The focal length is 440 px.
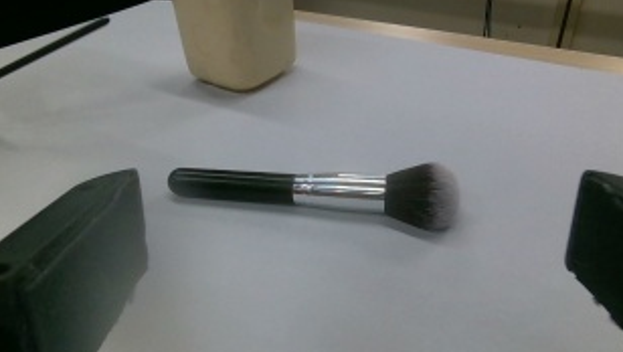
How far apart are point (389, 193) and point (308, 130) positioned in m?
0.107

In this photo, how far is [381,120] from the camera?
12.79 inches

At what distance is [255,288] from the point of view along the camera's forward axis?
208 mm

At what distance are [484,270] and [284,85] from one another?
0.786 feet

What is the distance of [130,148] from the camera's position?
0.316 meters

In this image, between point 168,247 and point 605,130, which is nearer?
point 168,247

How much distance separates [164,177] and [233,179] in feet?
0.189

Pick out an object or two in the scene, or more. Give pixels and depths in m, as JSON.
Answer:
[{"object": "powder brush", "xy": [318, 189], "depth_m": 0.242}]

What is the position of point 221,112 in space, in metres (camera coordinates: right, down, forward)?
(-0.072, -0.051, 0.351)

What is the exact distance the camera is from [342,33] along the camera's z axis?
482mm

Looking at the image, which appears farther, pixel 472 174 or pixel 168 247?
pixel 472 174

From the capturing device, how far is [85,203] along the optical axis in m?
0.075

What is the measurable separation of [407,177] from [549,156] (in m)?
0.110

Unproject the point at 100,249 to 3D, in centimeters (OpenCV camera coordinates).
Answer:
(-3.5, 1.2, 7.3)

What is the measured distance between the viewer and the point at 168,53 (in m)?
0.467

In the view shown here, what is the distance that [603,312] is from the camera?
183 mm

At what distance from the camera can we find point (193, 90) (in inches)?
15.36

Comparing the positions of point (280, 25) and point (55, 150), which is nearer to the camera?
point (55, 150)
